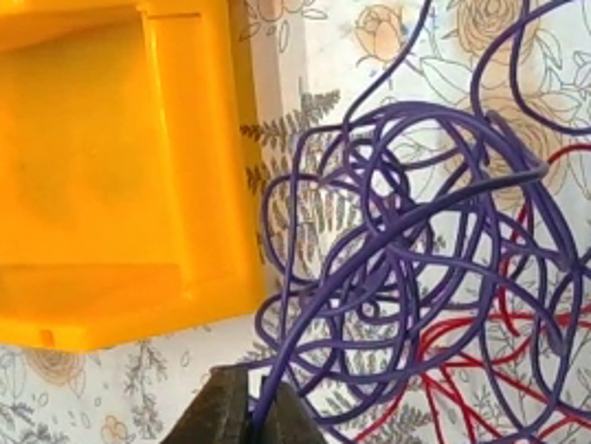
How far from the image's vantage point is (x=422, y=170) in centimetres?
29.7

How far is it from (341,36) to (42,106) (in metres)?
0.14

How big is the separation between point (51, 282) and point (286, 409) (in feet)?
0.84

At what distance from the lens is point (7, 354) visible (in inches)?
16.70

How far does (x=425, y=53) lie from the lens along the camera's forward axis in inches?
11.42

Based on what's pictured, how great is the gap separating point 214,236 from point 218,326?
6.8 centimetres

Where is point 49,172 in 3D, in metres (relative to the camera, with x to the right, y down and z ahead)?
(-0.109, -0.022, 0.380)

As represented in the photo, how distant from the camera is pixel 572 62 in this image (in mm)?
268

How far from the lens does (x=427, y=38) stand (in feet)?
0.95

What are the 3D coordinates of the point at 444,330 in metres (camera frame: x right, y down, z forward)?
(0.050, 0.037, 0.291)

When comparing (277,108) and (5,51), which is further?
(5,51)

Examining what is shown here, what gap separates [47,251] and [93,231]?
3.2cm

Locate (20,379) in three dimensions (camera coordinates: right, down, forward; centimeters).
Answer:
(-13.8, 7.9, 42.3)

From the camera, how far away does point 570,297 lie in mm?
279

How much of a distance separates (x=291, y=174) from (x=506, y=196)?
0.262 feet

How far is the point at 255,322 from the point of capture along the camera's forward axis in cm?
34.1

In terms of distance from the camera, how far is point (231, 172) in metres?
0.30

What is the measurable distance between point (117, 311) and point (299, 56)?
0.363ft

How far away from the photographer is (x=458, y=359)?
0.998 ft
